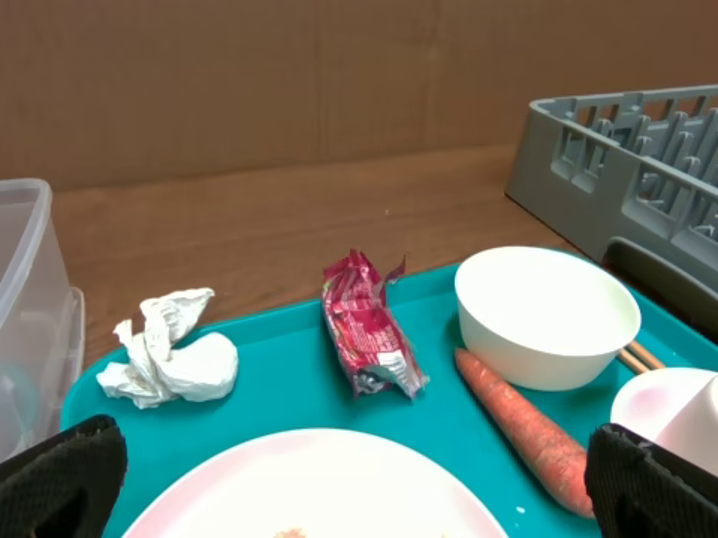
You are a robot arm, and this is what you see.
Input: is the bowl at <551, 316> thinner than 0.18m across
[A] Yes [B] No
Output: A
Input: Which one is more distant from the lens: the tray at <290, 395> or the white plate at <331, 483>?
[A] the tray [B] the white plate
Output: A
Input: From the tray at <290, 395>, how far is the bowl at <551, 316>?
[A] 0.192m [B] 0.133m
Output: A
